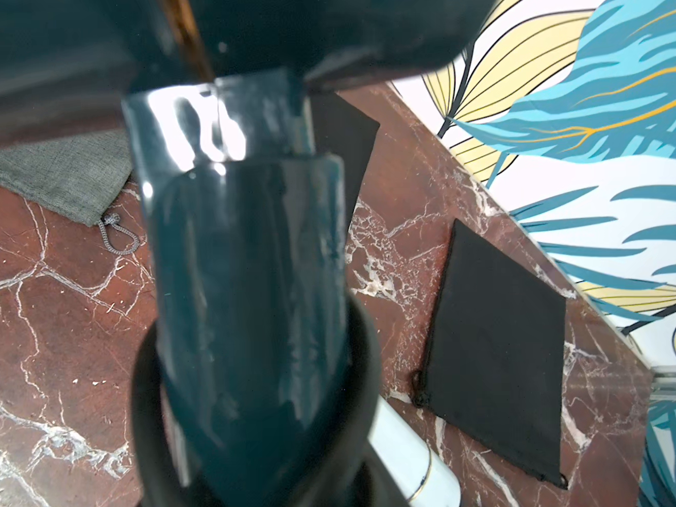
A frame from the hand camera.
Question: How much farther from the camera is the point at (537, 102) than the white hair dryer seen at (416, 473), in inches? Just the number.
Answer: 8.2

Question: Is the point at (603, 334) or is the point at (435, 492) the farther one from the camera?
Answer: point at (603, 334)

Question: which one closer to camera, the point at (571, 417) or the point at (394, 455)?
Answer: point at (394, 455)

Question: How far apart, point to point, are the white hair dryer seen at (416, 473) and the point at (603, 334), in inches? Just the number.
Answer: 18.3

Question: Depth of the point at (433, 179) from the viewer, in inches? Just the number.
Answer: 21.4

